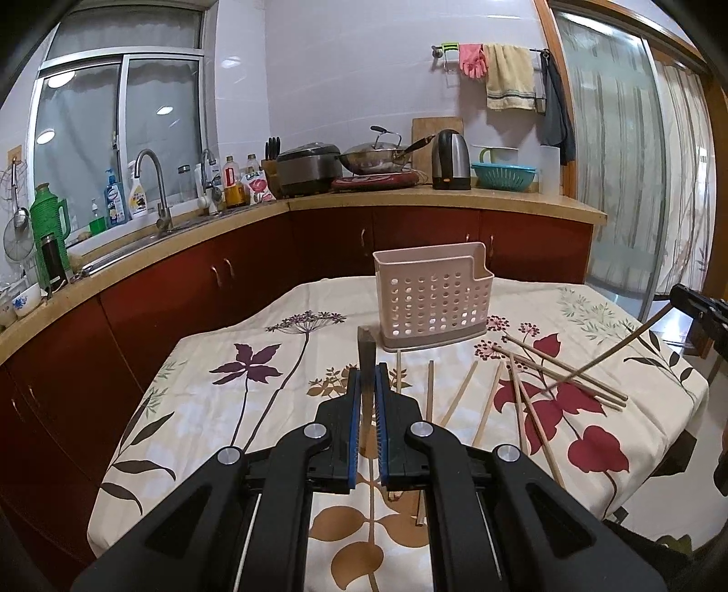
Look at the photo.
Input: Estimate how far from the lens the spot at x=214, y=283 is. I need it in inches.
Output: Roughly 30.6 inches.
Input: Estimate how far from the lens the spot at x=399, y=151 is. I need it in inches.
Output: Roughly 38.6 inches.
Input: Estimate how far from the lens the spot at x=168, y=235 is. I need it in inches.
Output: Roughly 27.5 inches.
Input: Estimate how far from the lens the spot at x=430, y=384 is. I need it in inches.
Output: Roughly 14.1 inches.
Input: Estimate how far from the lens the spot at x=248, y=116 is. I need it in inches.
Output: Roughly 51.6 inches.
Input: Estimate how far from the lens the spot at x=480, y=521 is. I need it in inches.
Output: Roughly 1.5 inches.
